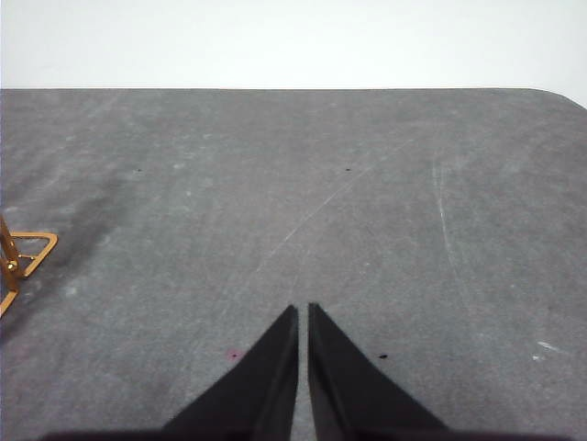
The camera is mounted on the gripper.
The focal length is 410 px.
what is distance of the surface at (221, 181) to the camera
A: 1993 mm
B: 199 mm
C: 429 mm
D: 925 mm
C

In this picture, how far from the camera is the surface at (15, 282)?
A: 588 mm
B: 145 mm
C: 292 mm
C

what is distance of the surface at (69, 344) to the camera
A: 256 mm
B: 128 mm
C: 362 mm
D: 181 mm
A

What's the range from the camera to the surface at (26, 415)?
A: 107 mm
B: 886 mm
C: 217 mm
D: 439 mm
C

